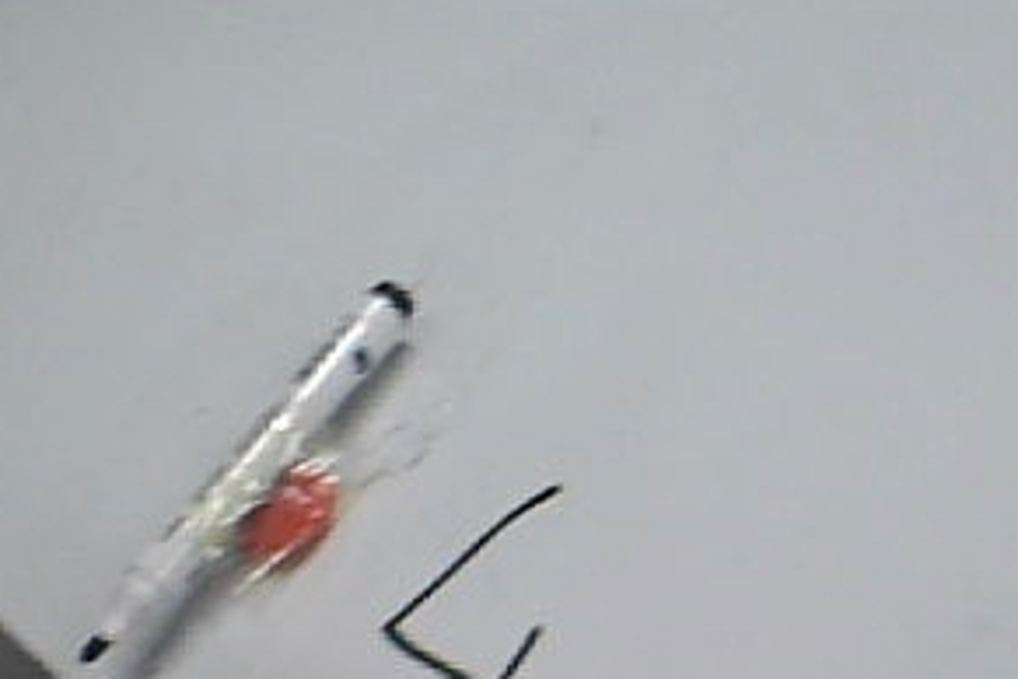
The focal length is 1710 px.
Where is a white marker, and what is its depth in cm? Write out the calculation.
Location: (162, 579)
Edges: (93, 660), (408, 294)
Size in pixels = √((408 − 93)² + (660 − 294)²) = 483 px
Actual size ≈ 13.3 cm
Distance = focal length × actual size ÷ size in pixels = 1710 × 13.3 ÷ 483 = 47.1 cm
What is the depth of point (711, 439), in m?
0.41
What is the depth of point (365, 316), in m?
0.47
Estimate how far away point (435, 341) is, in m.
0.48
